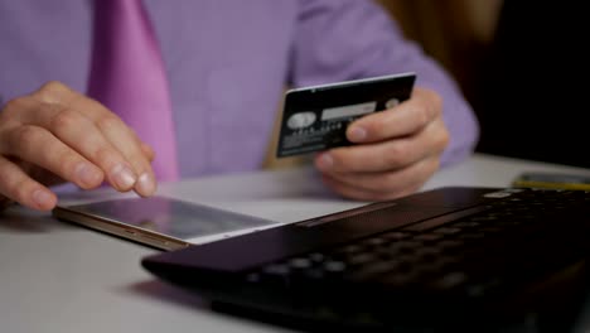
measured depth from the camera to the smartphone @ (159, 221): 67.8 centimetres
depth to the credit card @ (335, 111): 77.1 centimetres
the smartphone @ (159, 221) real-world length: 13.0 centimetres
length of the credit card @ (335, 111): 9.8 centimetres
